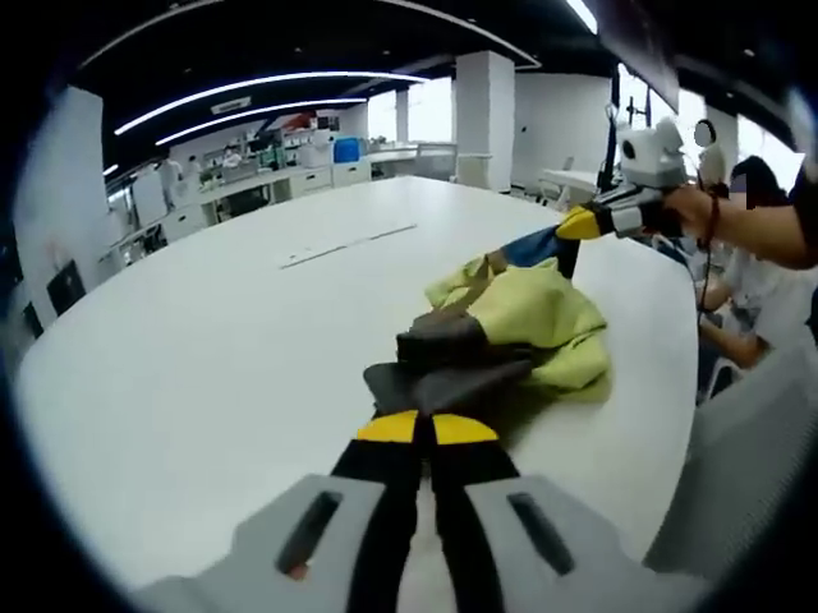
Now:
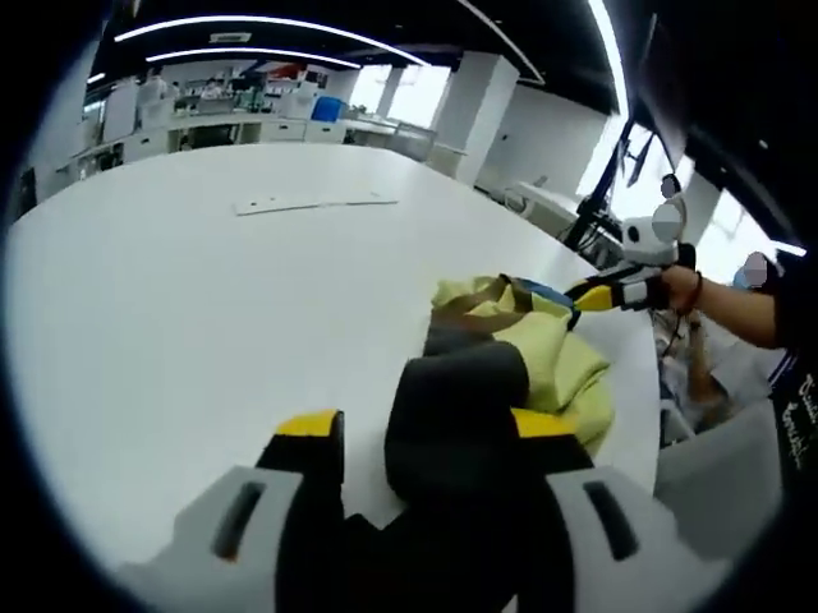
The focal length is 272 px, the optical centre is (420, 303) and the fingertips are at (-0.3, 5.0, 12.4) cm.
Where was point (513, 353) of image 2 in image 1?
[472, 320]
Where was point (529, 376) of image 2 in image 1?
[489, 333]
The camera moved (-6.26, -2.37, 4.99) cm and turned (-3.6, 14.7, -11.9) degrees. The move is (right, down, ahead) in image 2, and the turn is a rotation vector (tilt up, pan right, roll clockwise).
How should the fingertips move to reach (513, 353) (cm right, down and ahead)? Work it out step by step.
In image 1: (472, 320)
Lens distortion: small
Corrected for the turn = (472, 320) rotated by (3.6, -14.7, 11.9) degrees = (399, 306)
Shift in x = 399 - 513 = -114 px
Pixels from centre = 399 - 420 = -21 px
Depth = (focal length * move right - pixels from centre * move ahead) / shift = (272 * (-6.26) - (-21) * 4.99) / (-114) = (-1702.72 - (-104.79)) / (-114) = -1597.93 / (-114) = 14.0 cm
Right of the camera ~ 5.1 cm
Down from the camera ~ 2.7 cm
Offset = (right, down, depth) - fingertips = (5.1, 2.7, 14.0) - (-0.3, 5.0, 12.4) = (5.4, -2.3, 1.6) cm
Between the fingers? no
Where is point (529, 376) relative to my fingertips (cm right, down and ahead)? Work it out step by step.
In image 1: (489, 333)
Lens distortion: small
Corrected for the turn = (489, 333) rotated by (3.6, -14.7, 11.9) degrees = (412, 321)
Shift in x = 412 - 529 = -117 px
Pixels from centre = 412 - 420 = -8 px
Depth = (focal length * move right - pixels from centre * move ahead) / shift = (272 * (-6.26) - (-8) * 4.99) / (-117) = (-1702.72 - (-39.92)) / (-117) = -1662.8 / (-117) = 14.2 cm
Right of the camera ~ 6.2 cm
Down from the camera ~ 4.1 cm
Offset = (right, down, depth) - fingertips = (6.2, 4.1, 14.2) - (-0.3, 5.0, 12.4) = (6.5, -0.9, 1.8) cm
Between the fingers? no
